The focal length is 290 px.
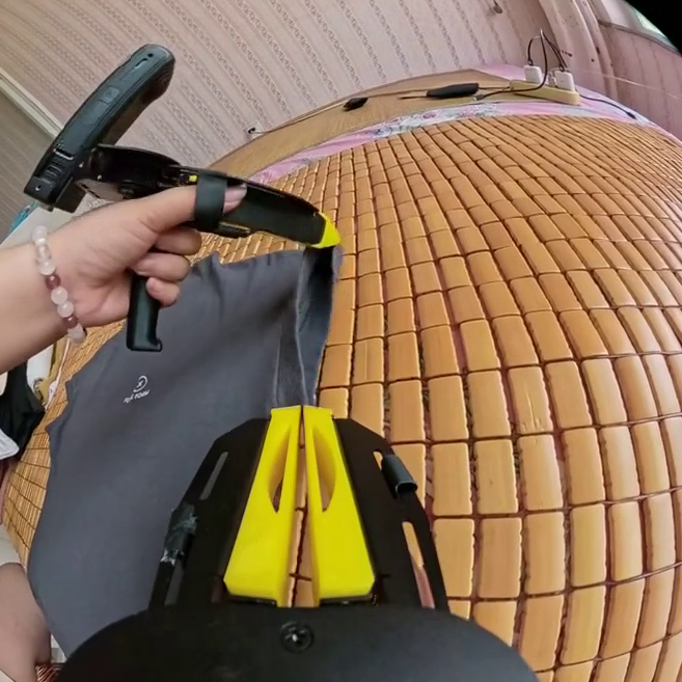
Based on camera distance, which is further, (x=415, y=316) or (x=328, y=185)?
(x=328, y=185)

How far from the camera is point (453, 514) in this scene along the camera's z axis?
0.12 m

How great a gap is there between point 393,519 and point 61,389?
0.82m

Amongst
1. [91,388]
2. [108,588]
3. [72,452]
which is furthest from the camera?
[91,388]

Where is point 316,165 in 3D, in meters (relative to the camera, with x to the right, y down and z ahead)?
(-0.039, -0.358, 0.547)

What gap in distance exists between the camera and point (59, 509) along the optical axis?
238mm

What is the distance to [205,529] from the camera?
0.06 meters

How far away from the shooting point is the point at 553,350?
15.5cm

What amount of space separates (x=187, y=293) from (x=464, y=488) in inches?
17.29

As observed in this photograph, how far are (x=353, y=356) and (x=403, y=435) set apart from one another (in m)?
0.07

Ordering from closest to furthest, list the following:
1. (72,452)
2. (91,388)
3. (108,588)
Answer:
(108,588) → (72,452) → (91,388)

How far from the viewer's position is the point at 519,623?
0.08 metres

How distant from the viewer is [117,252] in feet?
0.42

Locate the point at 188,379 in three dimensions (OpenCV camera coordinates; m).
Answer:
(-0.159, 0.035, 0.274)

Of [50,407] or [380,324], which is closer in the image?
[380,324]

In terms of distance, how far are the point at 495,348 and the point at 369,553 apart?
0.15 m

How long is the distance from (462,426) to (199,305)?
0.35 metres

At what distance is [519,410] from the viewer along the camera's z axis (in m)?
0.14

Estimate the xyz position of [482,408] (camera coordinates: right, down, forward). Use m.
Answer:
(0.080, 0.034, 0.151)

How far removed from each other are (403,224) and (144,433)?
0.35 meters

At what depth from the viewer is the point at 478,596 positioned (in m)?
0.09

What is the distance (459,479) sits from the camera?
13.2cm

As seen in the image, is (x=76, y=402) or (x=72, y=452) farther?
(x=76, y=402)
